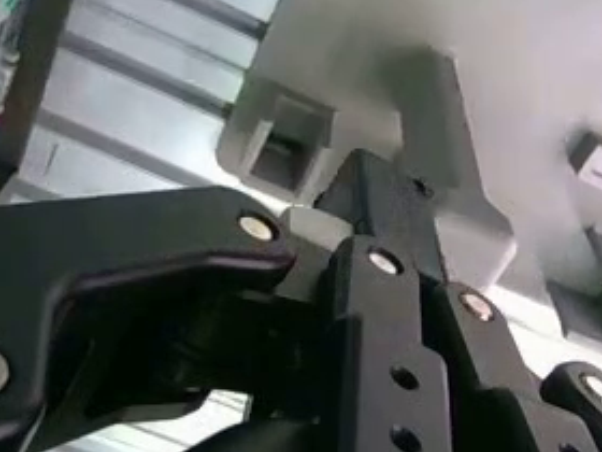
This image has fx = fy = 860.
how about point x=282, y=291, is it farther than 30 cm from the camera
Return a boolean. False
Does point x=482, y=61 sit beyond the 75 cm mark from the camera? Return a boolean. False
Which is farther from the spot the photo was taken from, point x=433, y=50 or point x=22, y=289? Point x=433, y=50
